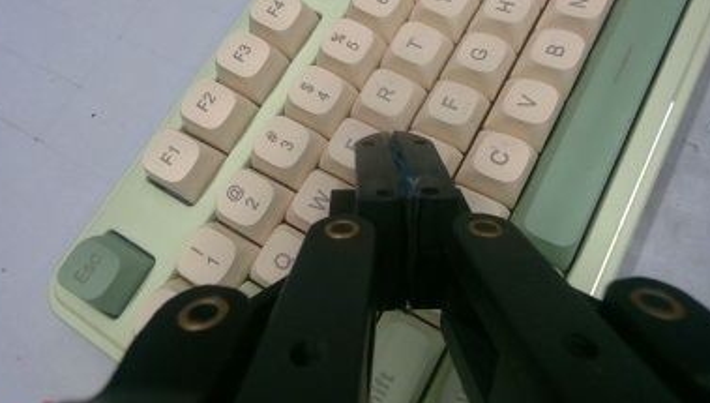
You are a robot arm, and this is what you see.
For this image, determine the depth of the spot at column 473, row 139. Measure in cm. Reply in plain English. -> The spot at column 473, row 139 appears at a camera distance of 11.6 cm.
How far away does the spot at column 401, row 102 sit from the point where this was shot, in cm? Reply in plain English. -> From where the picture was taken, the spot at column 401, row 102 is about 11.8 cm away.
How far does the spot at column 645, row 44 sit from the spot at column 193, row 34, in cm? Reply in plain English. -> distance from the spot at column 193, row 34 to the spot at column 645, row 44 is roughly 17.7 cm
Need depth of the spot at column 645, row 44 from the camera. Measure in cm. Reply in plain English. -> Seen from the camera, the spot at column 645, row 44 lies at a depth of 11.0 cm.
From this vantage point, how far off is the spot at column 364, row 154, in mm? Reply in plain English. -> The spot at column 364, row 154 lies at roughly 97 mm from the camera.
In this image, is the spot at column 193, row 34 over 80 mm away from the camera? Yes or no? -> Yes
